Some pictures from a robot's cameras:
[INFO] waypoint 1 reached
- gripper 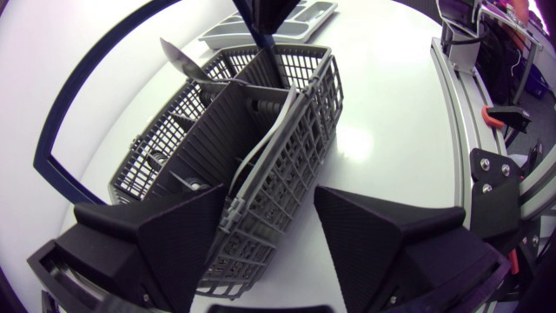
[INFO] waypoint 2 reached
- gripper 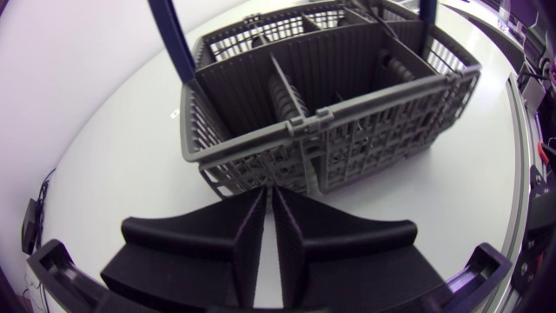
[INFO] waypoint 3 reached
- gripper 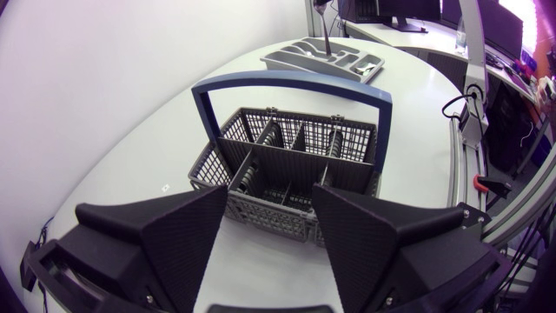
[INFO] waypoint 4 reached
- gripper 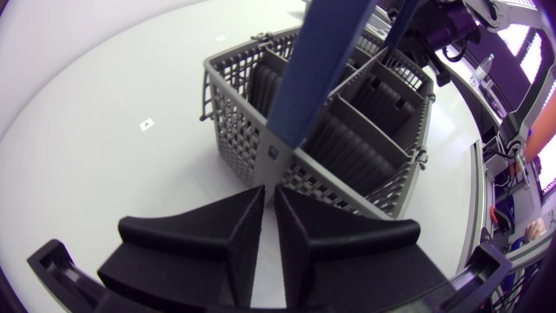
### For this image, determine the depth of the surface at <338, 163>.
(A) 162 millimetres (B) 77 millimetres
A

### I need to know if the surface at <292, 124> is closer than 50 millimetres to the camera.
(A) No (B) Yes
A

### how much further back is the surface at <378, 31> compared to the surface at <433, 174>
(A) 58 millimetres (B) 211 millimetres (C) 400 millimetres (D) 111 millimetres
B

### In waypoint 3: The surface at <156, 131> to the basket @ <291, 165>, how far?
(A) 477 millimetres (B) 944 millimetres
A

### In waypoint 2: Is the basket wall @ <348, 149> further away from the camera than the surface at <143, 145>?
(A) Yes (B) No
B

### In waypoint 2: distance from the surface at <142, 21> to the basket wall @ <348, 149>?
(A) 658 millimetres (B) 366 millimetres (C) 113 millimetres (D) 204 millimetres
A

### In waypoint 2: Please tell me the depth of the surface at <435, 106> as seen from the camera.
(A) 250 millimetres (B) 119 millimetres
B

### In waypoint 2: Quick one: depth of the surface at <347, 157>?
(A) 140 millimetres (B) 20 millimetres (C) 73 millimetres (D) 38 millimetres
A

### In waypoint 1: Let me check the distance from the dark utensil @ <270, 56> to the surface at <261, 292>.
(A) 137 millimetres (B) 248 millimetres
B

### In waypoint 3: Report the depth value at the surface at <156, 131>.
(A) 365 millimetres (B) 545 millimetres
B

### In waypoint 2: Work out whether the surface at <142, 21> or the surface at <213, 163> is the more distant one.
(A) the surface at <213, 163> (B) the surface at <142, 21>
B

